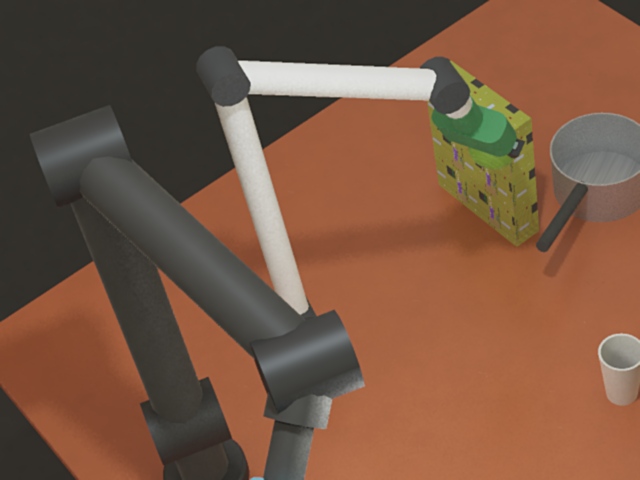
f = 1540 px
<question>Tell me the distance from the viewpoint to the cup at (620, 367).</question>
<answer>2.37 meters</answer>
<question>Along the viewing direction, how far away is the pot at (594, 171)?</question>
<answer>2.68 meters</answer>
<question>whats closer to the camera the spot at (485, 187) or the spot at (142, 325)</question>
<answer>The spot at (142, 325)</answer>
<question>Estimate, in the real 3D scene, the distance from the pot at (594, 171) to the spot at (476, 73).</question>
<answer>0.34 meters</answer>
